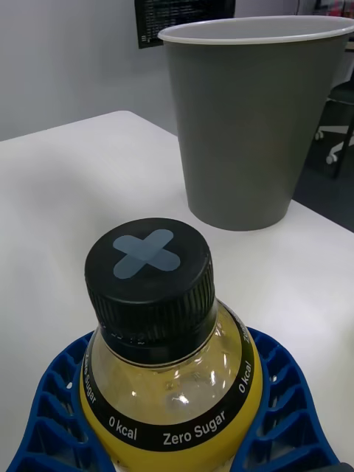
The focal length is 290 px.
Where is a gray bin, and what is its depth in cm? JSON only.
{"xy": [247, 113], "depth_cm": 28.8}
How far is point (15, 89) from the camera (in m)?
1.377
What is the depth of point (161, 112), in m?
1.899
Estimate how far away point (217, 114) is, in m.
0.299
